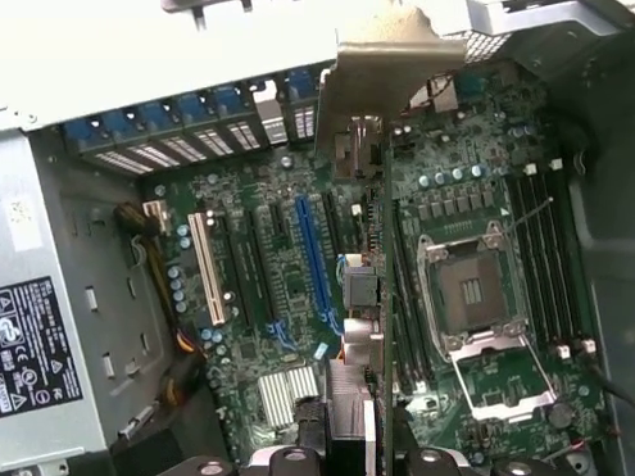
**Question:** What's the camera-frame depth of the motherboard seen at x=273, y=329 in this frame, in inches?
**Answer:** 15.1in

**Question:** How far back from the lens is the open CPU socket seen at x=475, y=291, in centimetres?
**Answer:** 39.4cm

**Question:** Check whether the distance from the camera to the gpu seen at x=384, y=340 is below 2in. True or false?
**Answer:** False

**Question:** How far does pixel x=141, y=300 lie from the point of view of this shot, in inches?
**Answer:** 13.8in

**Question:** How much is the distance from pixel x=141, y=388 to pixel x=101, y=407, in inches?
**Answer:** 2.2in

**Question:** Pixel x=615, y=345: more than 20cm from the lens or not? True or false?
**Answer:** True

